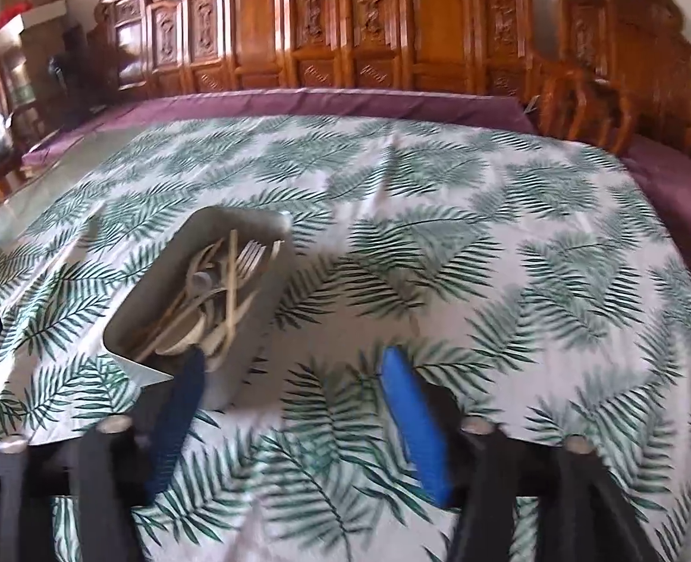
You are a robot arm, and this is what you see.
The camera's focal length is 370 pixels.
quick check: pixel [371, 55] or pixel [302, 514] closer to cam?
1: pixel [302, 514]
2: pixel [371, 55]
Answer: 1
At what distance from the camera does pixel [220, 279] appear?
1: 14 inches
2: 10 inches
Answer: 1
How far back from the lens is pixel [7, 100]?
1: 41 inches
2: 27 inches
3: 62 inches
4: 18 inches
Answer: 1
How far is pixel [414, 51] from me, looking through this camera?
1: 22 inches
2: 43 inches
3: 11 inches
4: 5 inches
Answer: 2
